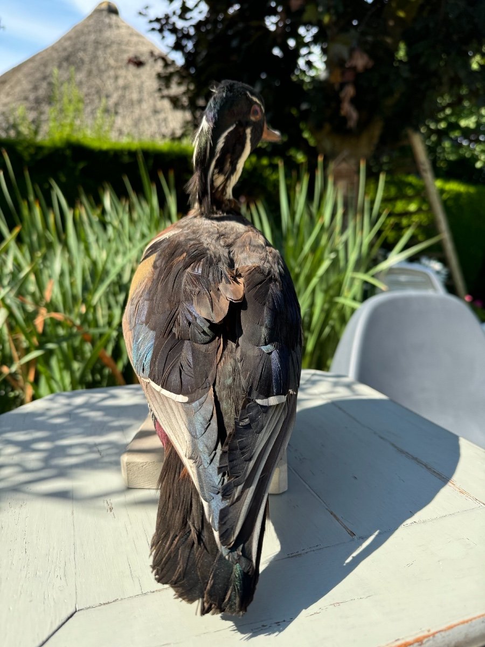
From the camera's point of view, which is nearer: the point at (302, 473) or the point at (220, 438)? the point at (220, 438)
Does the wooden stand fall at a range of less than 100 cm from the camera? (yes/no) yes
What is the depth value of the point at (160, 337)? 52.7 cm
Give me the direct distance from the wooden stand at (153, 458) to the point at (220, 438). 14.7 cm
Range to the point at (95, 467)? 65.0 cm
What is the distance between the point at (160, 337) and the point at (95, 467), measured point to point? 18.5 cm
